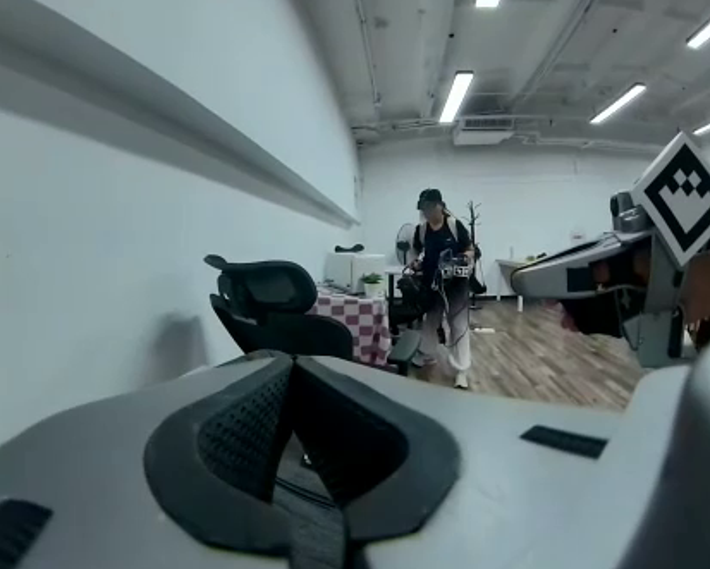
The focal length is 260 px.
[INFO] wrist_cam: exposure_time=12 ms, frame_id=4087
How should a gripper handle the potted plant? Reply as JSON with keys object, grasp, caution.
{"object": "potted plant", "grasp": "hold the pot around its sides, not the leaves", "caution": "keep it upright and move slowly so it doesn't tip or spill"}
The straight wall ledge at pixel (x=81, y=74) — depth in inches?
9.6
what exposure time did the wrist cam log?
The wrist cam logged an exposure time of 12 ms.
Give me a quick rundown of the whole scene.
It's a wide-angle indoor view of a white-walled room with a wood-look floor and strip lights overhead. A person in a dark cap and dark top stands toward the back holding some equipment, near a black office chair and a table with a checkered cloth. Grey and black robot or gripper hardware fills the foreground, with a black and white patterned marker at the right.
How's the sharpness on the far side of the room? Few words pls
Soft, with little fine detail
